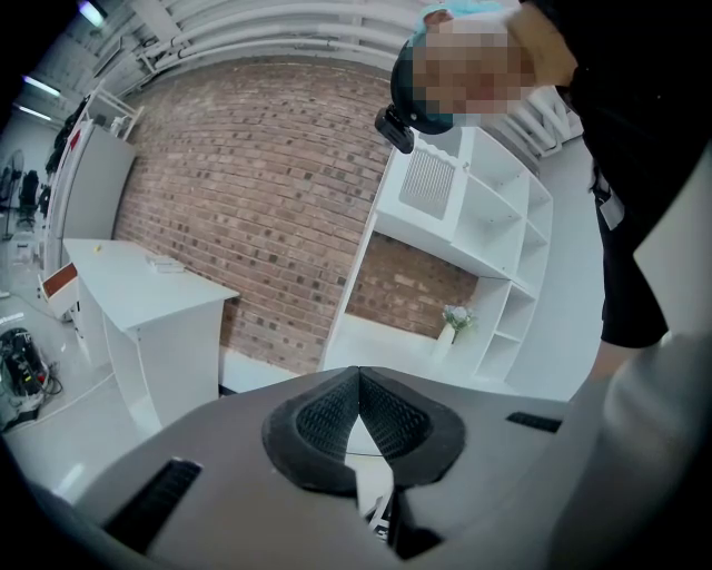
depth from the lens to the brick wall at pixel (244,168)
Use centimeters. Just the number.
72.2
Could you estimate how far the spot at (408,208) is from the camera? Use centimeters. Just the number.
52.0
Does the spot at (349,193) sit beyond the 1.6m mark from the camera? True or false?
False.
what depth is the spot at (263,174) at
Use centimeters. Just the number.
74.0
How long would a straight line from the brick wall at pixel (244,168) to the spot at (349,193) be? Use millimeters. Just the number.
619
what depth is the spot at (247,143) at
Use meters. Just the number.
0.700
